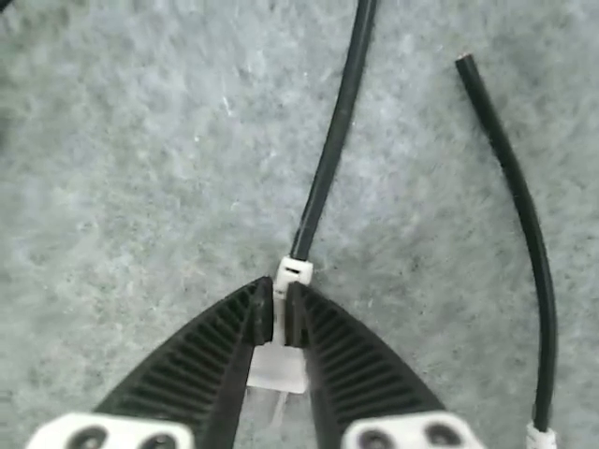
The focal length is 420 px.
Could you estimate how far the spot at (162, 427) is from the camera? (in centimeters) -> Roughly 7 cm.
Is the small white plug at (277, 366) more than 30 cm from where the picture was taken? -> No
Say which is more distant from the camera: the spot at (114, 164) or the spot at (489, 323). -> Probably the spot at (489, 323).
From this vantage point, how far off is the spot at (255, 251)? (in centimeters) -> Estimated at 13 cm.
How far from the camera would you say the spot at (262, 105) is? (in centimeters) -> Around 12 cm.
Tell me how far into the scene the spot at (3, 162) sits, measured from the camera. (in centimeters) -> 11 cm, roughly.
